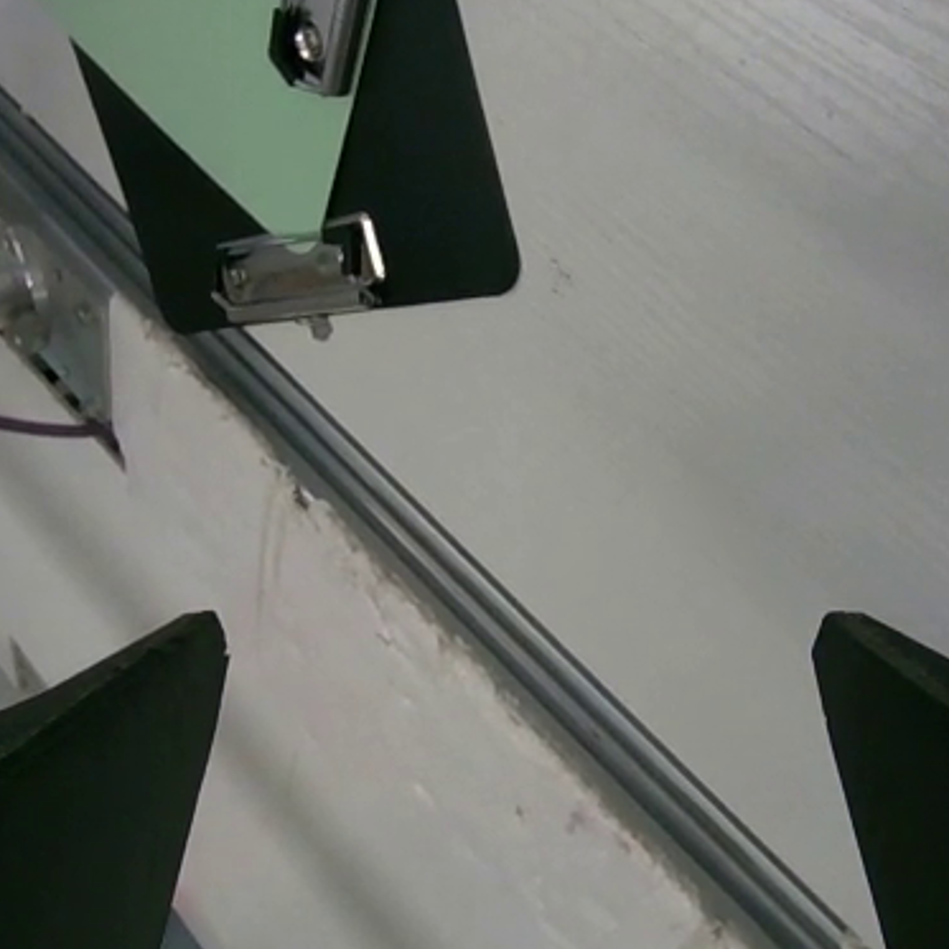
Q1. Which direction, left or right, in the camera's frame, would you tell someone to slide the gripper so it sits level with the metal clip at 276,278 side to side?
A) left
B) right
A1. A

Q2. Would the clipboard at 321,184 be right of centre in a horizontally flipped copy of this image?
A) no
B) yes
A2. B

